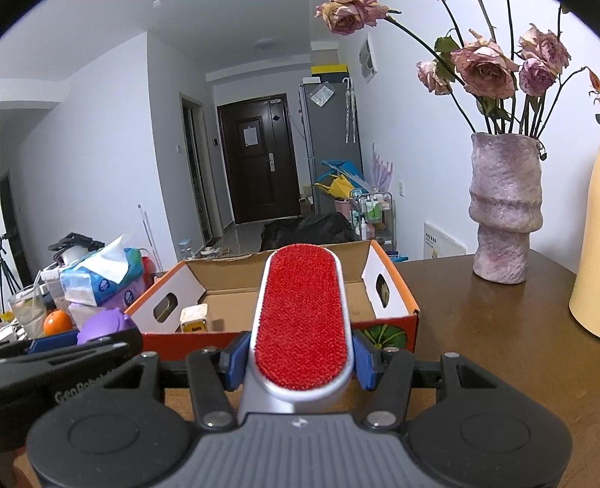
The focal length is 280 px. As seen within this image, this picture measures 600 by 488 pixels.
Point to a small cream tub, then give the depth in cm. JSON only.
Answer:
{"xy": [194, 317], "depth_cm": 34.8}

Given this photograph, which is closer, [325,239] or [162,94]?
[325,239]

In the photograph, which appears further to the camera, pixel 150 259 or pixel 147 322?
pixel 150 259

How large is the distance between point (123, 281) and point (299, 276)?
0.373 meters

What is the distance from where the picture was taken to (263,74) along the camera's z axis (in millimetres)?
3694

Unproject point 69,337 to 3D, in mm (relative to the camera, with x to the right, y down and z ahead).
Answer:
(-165, 47, 144)

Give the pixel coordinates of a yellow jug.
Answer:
(589, 263)

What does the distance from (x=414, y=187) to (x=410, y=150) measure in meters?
0.218

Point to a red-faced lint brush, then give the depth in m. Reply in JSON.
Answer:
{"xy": [302, 319], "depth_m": 0.136}

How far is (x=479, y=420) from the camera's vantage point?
0.048 meters

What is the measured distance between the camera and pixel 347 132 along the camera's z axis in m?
2.617

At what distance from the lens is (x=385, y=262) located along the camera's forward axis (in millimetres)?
352

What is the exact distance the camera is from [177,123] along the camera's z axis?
2.692 metres

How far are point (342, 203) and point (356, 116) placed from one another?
993 millimetres

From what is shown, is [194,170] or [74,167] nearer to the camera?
[74,167]

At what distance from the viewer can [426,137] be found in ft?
3.718

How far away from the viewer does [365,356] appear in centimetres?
10.5

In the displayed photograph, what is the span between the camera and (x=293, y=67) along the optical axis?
361.0 cm

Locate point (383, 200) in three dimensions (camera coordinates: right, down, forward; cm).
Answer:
(56.0, -48.0, 180.1)

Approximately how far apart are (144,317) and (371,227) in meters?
1.757
